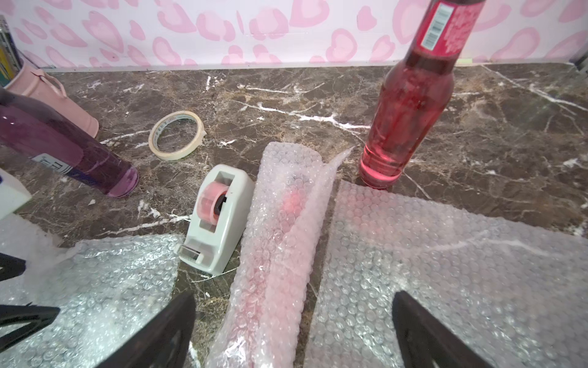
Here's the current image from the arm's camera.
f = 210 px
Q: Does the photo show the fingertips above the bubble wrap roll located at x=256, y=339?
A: Yes.
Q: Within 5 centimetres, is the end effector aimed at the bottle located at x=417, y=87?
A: No.
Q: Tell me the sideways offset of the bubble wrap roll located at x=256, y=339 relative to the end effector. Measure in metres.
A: 0.029 metres to the left.
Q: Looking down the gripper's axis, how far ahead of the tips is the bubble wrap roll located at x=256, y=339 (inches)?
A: Around 1.2 inches.
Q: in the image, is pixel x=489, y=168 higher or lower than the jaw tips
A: Higher.
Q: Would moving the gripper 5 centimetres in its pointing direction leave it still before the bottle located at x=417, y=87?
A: Yes.
